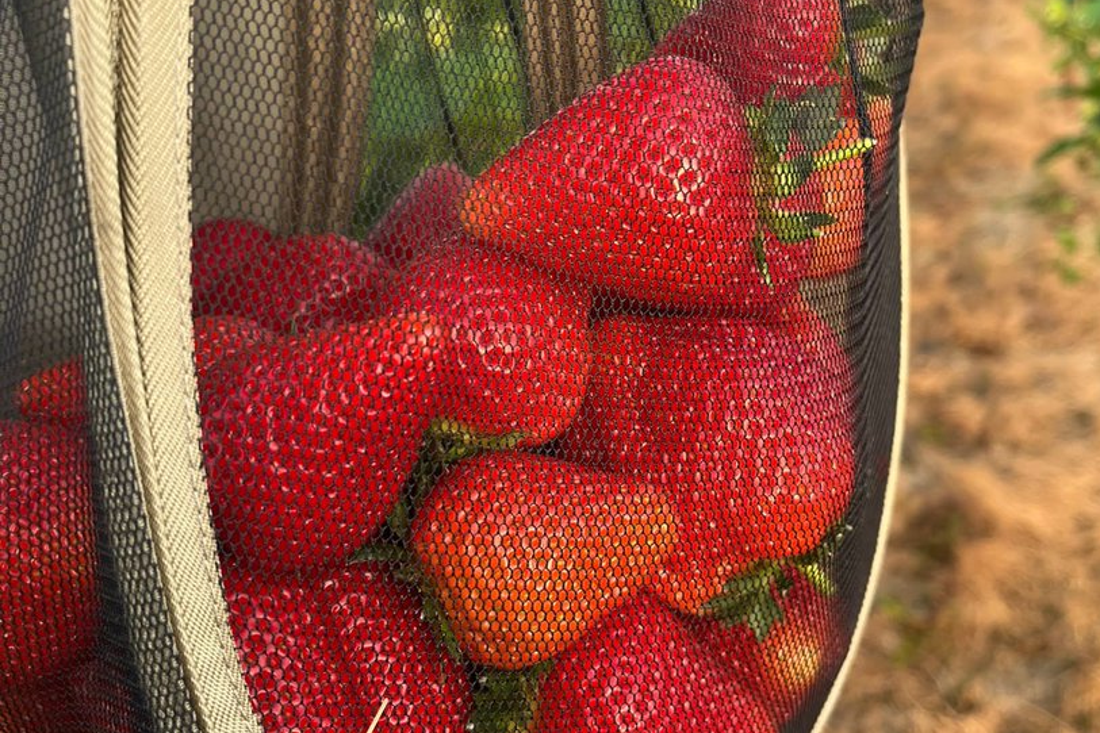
Along the viewing direction, how far away is point 575,103? Give it in m. Leave out the unit.

0.339

Depth estimate for the strawberry with green calyx at 633,191, please. Give it in m. Leave out the unit.

0.336

Point 27,363 is how far from the camera? Give it in m. Leave out the unit.

0.311

Distance of point 471,352 from the lens? Give it in m. Leave out the unit.

0.326

what is distance between point 27,363 and the strawberry with green calyx at 633,191
Give it in m. Leave out the unit.

0.089

